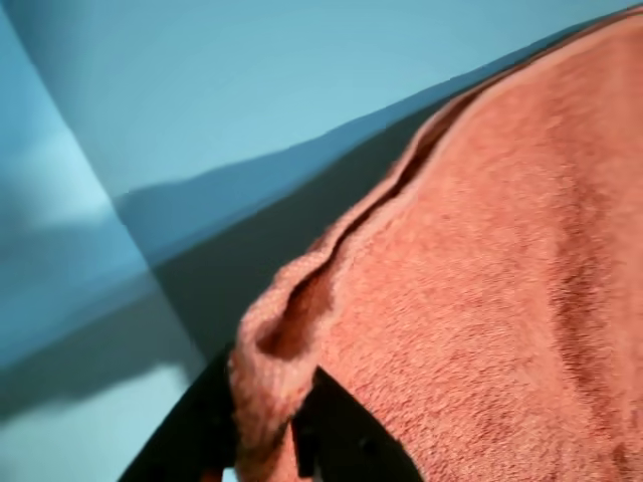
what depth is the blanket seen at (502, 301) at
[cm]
15.2 cm.
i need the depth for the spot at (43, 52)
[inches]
Its depth is about 4.8 in.
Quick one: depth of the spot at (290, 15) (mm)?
Depth: 130 mm.
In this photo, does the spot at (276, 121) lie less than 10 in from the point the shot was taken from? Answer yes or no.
Yes
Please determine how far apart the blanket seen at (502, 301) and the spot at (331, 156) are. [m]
Roughly 0.097 m in a straight line.
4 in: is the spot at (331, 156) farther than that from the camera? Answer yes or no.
Yes
